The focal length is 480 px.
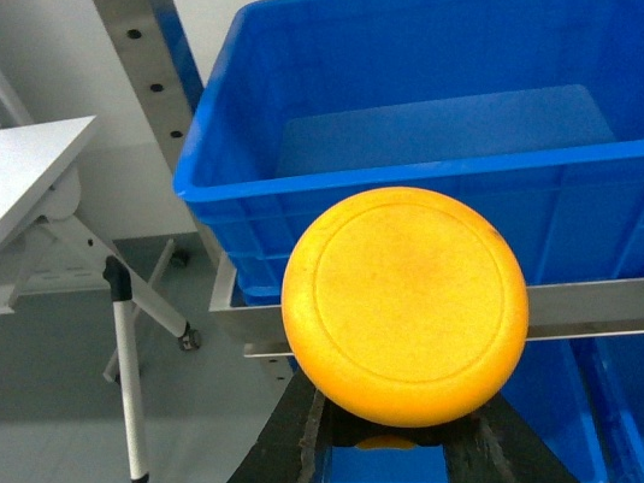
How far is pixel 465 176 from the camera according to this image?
31.6 centimetres

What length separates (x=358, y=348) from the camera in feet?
0.220

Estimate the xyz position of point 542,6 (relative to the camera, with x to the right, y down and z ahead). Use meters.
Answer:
(0.242, -0.258, 0.526)

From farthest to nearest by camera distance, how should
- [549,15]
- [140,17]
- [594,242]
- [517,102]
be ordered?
[517,102]
[549,15]
[140,17]
[594,242]

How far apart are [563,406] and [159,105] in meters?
0.725

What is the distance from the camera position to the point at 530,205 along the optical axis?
0.337 meters

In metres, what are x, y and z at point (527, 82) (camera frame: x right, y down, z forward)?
(0.257, -0.199, 0.598)

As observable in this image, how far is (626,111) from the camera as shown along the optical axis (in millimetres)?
507

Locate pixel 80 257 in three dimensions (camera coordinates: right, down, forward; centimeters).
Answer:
(-49.8, 3.3, 101.8)

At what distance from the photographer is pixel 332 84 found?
61.6 centimetres

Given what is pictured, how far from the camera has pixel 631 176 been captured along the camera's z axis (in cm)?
31.0

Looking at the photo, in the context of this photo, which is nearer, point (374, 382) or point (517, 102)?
point (374, 382)

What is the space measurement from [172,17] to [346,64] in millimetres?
220

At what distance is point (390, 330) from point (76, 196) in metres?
1.020

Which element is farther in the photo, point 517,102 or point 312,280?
point 517,102

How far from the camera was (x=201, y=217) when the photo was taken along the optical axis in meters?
0.367

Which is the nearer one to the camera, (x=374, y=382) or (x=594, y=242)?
(x=374, y=382)

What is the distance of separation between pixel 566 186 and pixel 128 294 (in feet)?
3.207

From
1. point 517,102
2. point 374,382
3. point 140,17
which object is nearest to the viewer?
point 374,382

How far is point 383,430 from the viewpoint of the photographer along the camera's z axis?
8.4cm

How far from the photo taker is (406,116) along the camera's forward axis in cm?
62.5

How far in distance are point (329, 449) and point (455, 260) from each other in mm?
40
